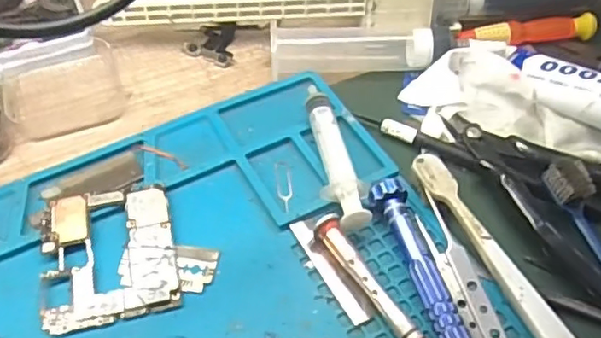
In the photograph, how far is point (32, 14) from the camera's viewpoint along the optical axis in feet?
1.259

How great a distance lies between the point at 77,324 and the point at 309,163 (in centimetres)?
13.2

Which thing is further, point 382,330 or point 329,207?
point 329,207

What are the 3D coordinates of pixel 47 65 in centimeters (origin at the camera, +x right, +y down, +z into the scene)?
(-15.3, -6.3, 35.6)

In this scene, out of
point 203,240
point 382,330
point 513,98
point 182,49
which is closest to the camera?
point 382,330

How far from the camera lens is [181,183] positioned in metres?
0.292

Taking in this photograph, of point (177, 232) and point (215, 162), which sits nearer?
point (177, 232)

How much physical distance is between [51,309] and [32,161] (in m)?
0.099

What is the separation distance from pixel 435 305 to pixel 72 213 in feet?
0.557

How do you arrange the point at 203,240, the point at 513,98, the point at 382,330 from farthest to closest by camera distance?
the point at 513,98 → the point at 203,240 → the point at 382,330

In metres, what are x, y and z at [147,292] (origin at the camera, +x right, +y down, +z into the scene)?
(-0.066, 0.053, 0.252)

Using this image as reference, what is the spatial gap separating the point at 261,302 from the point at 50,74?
0.200 meters

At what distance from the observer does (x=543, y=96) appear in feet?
1.044

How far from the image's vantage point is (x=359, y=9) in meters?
0.354

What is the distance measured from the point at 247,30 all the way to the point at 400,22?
0.100 meters

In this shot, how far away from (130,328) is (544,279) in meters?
0.183

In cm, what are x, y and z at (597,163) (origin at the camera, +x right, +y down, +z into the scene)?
(14.6, -0.3, 29.0)

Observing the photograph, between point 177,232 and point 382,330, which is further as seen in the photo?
point 177,232

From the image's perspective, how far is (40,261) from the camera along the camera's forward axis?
0.264 meters

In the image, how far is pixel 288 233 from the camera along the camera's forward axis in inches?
10.94

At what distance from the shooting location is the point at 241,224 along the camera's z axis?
0.280 meters

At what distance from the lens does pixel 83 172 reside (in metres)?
0.297

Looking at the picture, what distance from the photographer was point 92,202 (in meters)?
0.280
